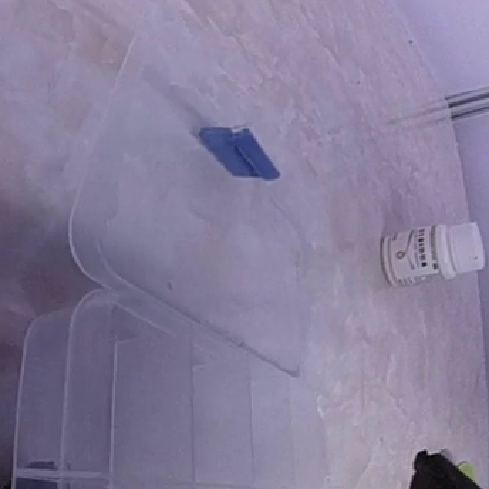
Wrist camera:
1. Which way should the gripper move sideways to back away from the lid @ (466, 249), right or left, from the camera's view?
left
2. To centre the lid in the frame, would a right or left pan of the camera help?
right
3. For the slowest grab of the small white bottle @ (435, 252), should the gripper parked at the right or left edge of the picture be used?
left
